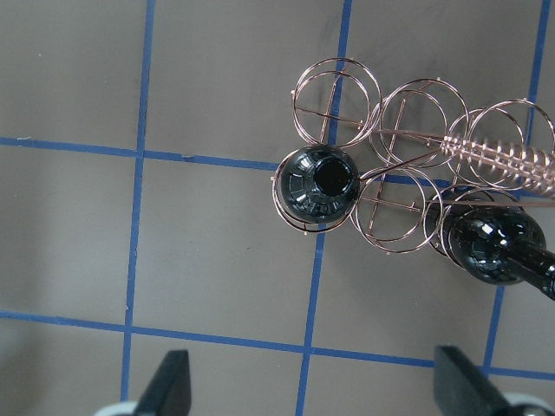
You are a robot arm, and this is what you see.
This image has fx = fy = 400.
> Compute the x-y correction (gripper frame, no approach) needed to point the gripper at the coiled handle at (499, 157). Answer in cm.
You'd move 9.1 cm right and 8.0 cm up.
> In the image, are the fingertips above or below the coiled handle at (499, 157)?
The fingertips appear below the coiled handle at (499, 157) in the image.
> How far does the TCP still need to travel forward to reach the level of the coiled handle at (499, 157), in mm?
Roughly 34 mm ahead of the tips.
